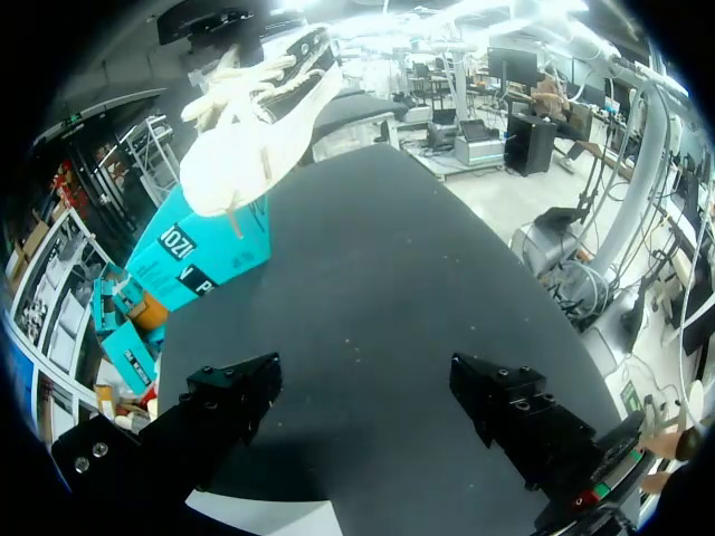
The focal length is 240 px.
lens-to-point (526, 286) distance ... 0.28 metres
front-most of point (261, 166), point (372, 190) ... point (261, 166)
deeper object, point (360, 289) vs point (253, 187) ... point (360, 289)
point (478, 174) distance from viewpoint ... 1.76 metres
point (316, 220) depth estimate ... 0.46 metres
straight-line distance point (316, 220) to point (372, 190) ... 0.14 metres
